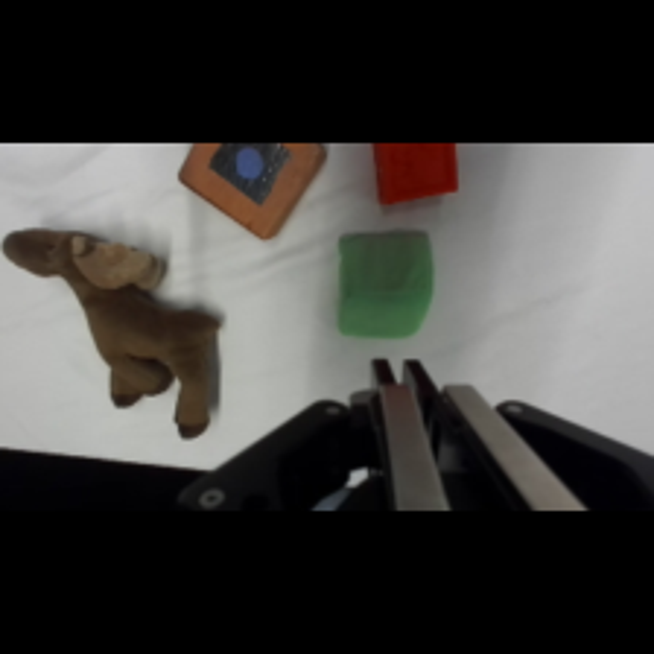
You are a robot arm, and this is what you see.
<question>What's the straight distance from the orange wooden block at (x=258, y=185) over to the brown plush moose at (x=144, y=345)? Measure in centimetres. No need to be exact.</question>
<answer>Roughly 18 cm</answer>
